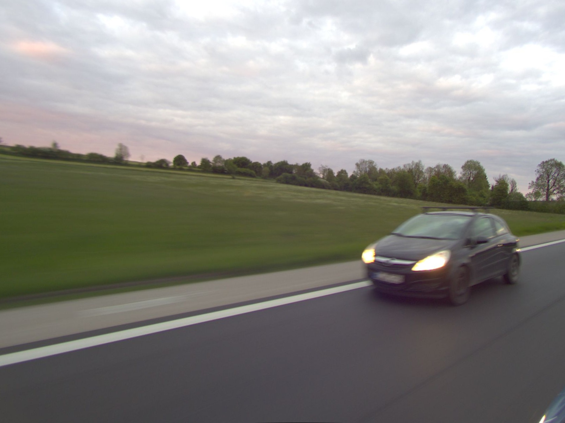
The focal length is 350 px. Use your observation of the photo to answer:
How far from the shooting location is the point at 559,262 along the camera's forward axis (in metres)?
9.54

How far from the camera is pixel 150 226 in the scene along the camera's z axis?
15.7 m

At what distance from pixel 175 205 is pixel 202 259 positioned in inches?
739

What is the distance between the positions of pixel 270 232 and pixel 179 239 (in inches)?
197

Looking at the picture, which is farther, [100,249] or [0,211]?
[0,211]

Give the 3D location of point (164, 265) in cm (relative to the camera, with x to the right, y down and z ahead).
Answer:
(-256, 112, 776)

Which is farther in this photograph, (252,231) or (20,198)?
(20,198)

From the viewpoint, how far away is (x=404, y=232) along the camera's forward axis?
6817mm

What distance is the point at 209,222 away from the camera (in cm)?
1966

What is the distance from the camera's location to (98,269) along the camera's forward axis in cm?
727

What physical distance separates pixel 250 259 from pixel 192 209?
17.5 meters

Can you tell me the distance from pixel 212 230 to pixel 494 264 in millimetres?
12423

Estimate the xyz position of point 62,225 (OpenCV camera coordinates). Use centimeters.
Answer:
(-879, 52, 1452)

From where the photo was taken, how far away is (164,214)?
1914 centimetres

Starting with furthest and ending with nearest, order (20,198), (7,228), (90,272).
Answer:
(20,198) → (7,228) → (90,272)

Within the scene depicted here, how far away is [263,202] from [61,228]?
26715 millimetres

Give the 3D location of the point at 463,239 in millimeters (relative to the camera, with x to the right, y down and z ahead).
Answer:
(3033, 460, 5720)

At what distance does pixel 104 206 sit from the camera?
22.2m

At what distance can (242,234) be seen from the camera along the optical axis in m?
16.4

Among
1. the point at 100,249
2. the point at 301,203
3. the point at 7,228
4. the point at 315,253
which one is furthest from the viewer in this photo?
the point at 301,203

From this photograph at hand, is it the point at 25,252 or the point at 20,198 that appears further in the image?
the point at 20,198

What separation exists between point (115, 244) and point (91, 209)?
9.99 m

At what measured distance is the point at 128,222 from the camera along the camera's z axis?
53.0 ft
